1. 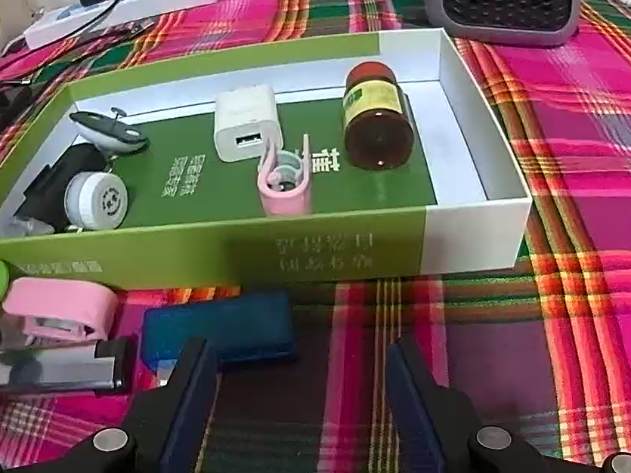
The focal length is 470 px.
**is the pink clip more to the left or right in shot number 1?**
Left

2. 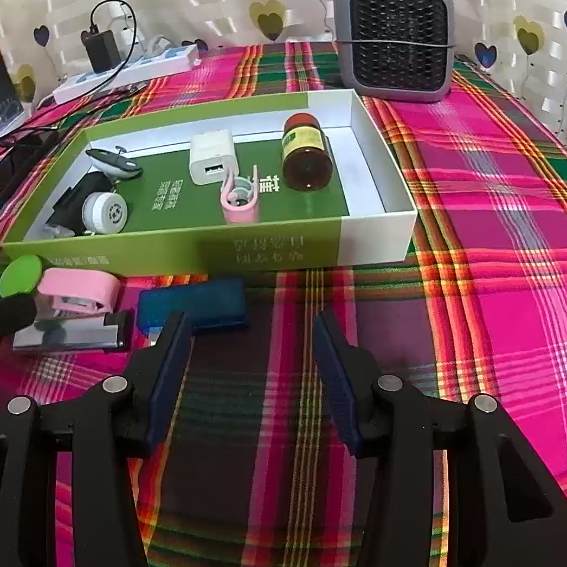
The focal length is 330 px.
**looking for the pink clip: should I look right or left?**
Left

